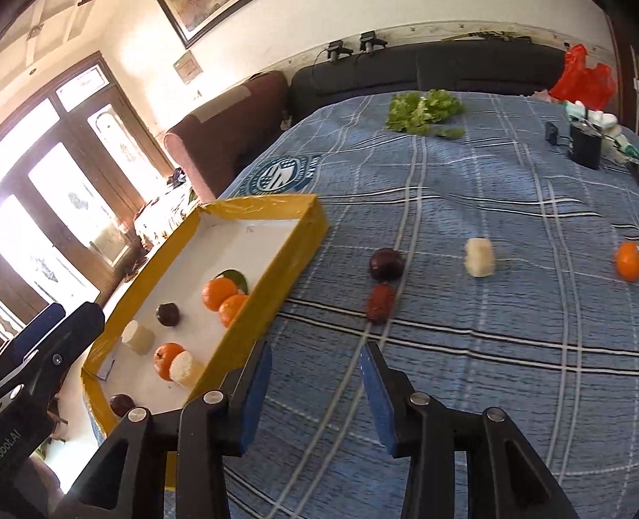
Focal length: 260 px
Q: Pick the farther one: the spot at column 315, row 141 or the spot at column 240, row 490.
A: The spot at column 315, row 141
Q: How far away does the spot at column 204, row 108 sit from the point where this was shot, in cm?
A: ~115.6 centimeters
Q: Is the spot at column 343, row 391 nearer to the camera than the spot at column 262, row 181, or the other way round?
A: The spot at column 343, row 391
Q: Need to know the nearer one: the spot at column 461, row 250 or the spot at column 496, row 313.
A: The spot at column 496, row 313
